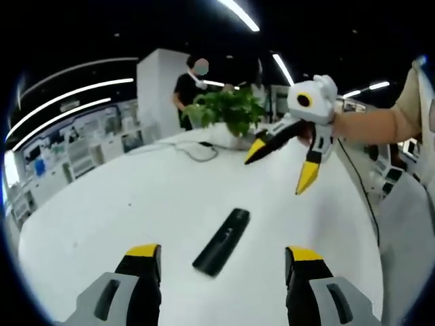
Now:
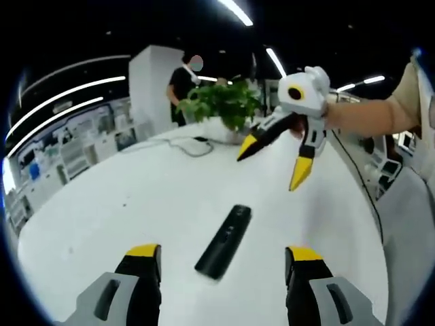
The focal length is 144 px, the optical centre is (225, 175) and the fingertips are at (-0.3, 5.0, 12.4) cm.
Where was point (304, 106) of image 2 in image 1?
[312, 113]
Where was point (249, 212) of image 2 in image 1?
[247, 216]
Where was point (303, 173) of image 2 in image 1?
[310, 177]
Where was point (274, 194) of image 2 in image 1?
[278, 198]
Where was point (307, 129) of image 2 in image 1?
[315, 135]
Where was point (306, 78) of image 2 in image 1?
[314, 86]
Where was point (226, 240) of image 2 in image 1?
[224, 240]
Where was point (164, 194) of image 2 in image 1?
[168, 196]
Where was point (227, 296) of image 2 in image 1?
[224, 294]
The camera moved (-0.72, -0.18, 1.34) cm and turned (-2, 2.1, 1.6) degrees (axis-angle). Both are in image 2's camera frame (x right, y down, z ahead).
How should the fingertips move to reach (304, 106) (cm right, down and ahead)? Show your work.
Match in image 1: (312, 113)
Lens distortion: too large to triangulate
Depth by eye ≈ 18.0 cm
Right of the camera ≈ 12.4 cm
Down from the camera ≈ -10.8 cm
Offset = (right, down, depth) − fingertips = (12.4, -10.8, 18.0) − (-0.3, 5.0, 12.4) = (12.7, -15.8, 5.6) cm
Would the fingertips close on that exact spot? no
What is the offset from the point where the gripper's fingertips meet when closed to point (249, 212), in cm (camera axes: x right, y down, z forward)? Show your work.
Match in image 1: (247, 216)
Lens distortion: small
Corrected for the turn = (247, 216) rotated by (2, -2.1, -1.6) degrees = (242, 210)
Disparity in x = 242 − 249 = -7 px, too small to triangulate
Depth by eye ≈ 25.9 cm
Right of the camera ≈ 4.5 cm
Down from the camera ≈ 6.9 cm
Offset = (right, down, depth) − fingertips = (4.5, 6.9, 25.9) − (-0.3, 5.0, 12.4) = (4.8, 1.9, 13.5) cm
Would the fingertips close on that exact spot? no
